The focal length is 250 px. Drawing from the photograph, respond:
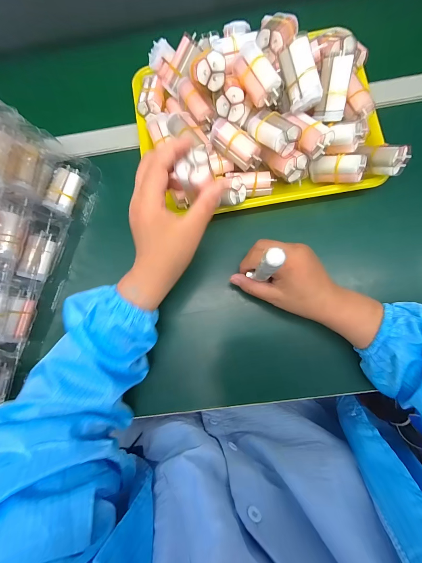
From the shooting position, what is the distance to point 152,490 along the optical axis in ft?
0.845

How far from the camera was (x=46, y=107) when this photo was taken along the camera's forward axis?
146.1 cm

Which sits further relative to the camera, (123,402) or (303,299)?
(123,402)

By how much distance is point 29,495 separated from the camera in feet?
0.679

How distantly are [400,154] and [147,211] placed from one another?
1.017 feet

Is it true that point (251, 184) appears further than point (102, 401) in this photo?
Yes

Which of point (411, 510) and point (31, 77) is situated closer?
point (411, 510)

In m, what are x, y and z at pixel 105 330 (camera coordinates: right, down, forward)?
(-0.108, 0.050, 0.255)

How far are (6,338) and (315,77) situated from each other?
1.623ft

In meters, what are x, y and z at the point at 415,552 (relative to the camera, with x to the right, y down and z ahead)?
(0.136, 0.180, 0.166)

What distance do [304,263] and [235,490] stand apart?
0.775 ft

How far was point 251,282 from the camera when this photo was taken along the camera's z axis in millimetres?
302

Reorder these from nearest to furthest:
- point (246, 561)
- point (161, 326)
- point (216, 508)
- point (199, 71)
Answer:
point (246, 561) < point (216, 508) < point (199, 71) < point (161, 326)

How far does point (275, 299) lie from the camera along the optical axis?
296 mm

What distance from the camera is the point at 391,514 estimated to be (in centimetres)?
19.0

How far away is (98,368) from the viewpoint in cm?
25.5

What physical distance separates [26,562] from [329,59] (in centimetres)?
52.7

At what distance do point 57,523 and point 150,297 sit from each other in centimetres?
19.3

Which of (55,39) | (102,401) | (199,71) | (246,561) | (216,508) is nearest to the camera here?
(246,561)

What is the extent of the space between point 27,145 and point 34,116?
158.4 cm

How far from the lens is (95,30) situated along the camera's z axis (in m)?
1.303

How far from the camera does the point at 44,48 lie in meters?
1.266

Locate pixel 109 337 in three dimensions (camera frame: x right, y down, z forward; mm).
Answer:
(-105, 57, 257)
